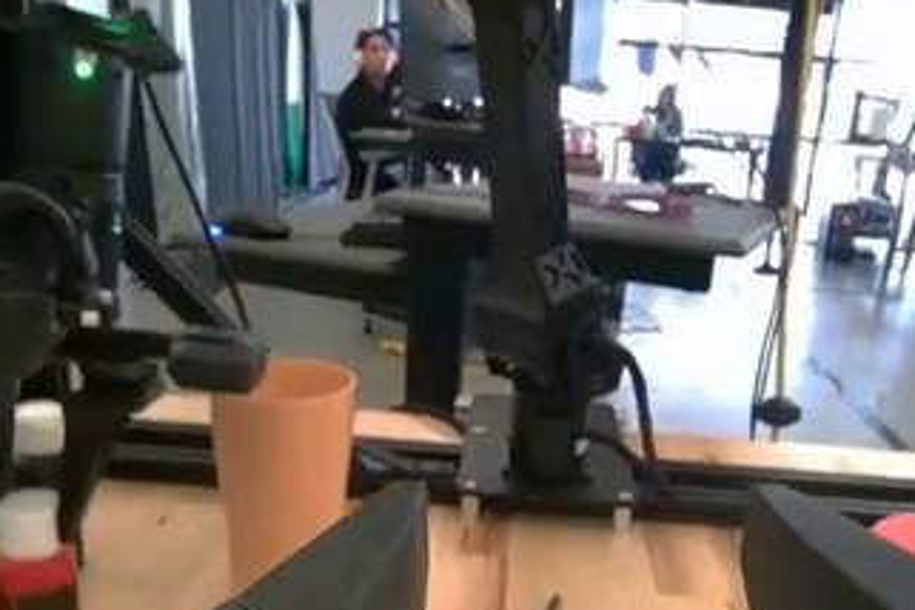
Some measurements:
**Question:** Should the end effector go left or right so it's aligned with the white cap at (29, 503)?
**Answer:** left

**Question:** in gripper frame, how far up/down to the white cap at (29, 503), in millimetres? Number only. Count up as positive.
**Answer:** -109

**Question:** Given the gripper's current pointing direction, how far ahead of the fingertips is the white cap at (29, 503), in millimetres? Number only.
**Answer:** 244

